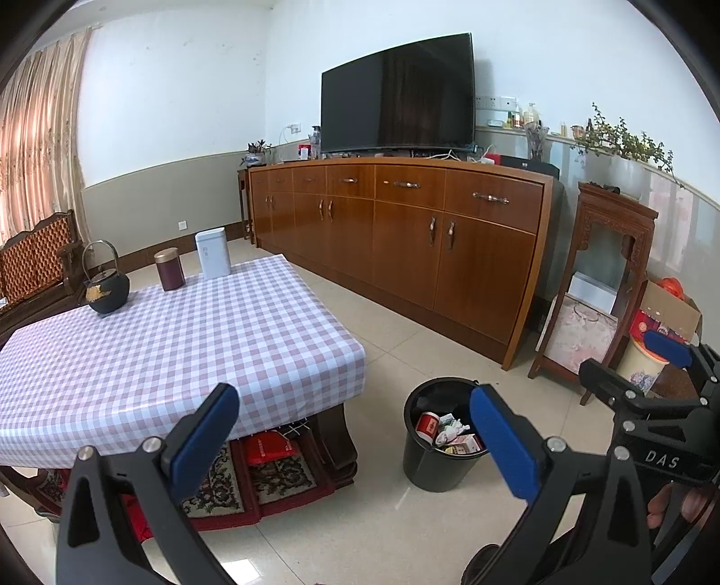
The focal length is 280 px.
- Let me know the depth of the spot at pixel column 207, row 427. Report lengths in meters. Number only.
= 0.080
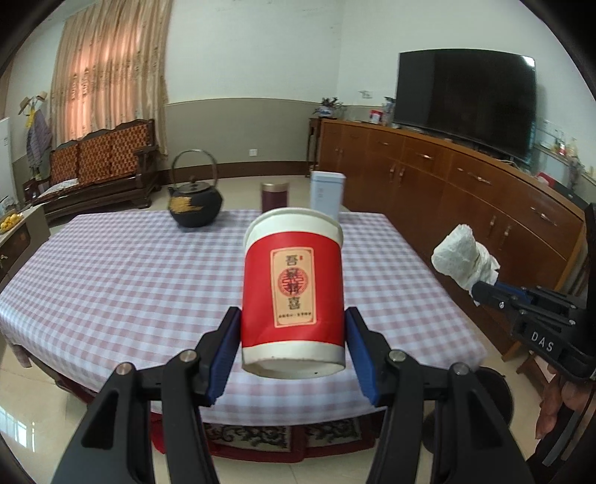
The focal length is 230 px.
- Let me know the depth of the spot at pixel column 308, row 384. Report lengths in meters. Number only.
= 0.231
